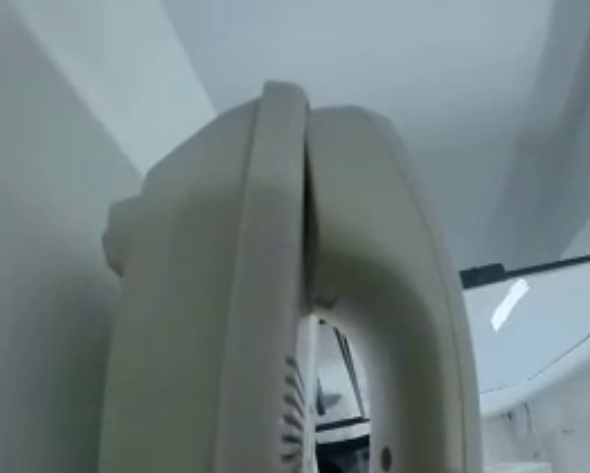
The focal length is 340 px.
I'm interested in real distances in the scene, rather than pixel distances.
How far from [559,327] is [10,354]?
46.51 inches

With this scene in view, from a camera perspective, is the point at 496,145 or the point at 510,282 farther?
the point at 496,145

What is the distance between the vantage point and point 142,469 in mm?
49

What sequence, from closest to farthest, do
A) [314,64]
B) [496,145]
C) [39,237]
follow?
[39,237]
[314,64]
[496,145]

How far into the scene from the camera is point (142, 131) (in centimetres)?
22.2

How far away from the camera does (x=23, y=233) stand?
0.10m

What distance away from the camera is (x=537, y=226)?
35.49 inches

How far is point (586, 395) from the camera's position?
2393 mm

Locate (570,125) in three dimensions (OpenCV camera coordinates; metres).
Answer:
(0.591, -0.290, 0.670)

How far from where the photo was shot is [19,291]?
3.56 inches

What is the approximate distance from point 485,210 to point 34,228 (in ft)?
3.18

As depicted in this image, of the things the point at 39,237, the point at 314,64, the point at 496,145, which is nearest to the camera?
the point at 39,237

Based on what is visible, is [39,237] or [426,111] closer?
[39,237]

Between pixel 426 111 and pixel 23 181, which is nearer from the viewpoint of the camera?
pixel 23 181

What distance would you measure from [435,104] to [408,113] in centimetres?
5.3

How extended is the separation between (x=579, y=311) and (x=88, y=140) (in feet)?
3.59

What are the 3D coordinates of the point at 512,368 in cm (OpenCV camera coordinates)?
(86.1, 45.8, 112.8)

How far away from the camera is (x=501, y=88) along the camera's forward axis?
620 mm

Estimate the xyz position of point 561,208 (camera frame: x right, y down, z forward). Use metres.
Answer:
(0.668, -0.117, 0.776)

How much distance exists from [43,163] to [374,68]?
576 millimetres

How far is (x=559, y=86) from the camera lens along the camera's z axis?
0.61 m

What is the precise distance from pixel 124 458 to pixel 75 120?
154 mm

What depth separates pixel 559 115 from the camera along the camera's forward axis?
657 millimetres
